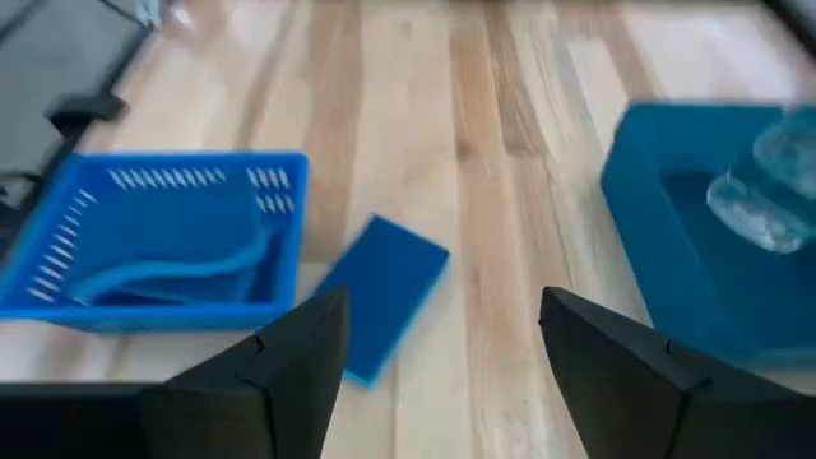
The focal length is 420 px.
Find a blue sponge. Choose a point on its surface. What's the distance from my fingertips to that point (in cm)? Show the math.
Where the fingertips would meet: pixel (448, 301), depth ≈ 10.9 cm
Blue sponge: pixel (389, 267), depth ≈ 28.6 cm
Forward = object depth - fingertip depth = 28.6 - 10.9 = 17.7 cm
Right of the fingertips ≈ -2.3 cm
Down from the fingertips ≈ 0.7 cm
Total distance = √(forward² + right² + down²) = √(17.7² + (-2.3)² + 0.7²) = 17.9 cm
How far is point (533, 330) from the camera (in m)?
0.274
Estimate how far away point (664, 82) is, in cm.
43.2
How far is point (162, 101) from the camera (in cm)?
38.8
